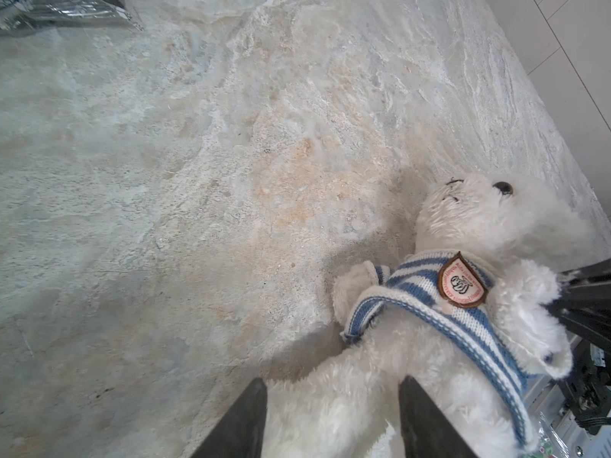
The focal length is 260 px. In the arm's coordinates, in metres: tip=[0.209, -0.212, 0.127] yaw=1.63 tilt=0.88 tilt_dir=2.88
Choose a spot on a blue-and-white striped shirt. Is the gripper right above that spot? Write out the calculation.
Blue-and-white striped shirt: pixel (454, 317)
Going straight down, the gripper lands at: (272, 367)
Gap right in the image ~ 0.085 m
Gap up in the image ~ 0.028 m
Image right, in the arm's axes = (cos(yaw), sin(yaw)) = (cos(1.63), sin(1.63)) = (-0.059, 0.998)
Image up, in the arm's axes = (-sin(yaw), cos(yaw)) = (-0.998, -0.059)
Move = gap right * image right + gap up * image up = 0.085 * (-0.059, 0.998) + 0.028 * (-0.998, -0.059) = (-0.033, 0.083) m
New position = tip + move = (0.209, -0.212) + (-0.033, 0.083) = (0.176, -0.129) m
Distance to move = sqrt((-0.033)**2 + 0.083**2) = 0.089 m
Lined up (within 0.02 m)? 0.089 >= 0.02, so no
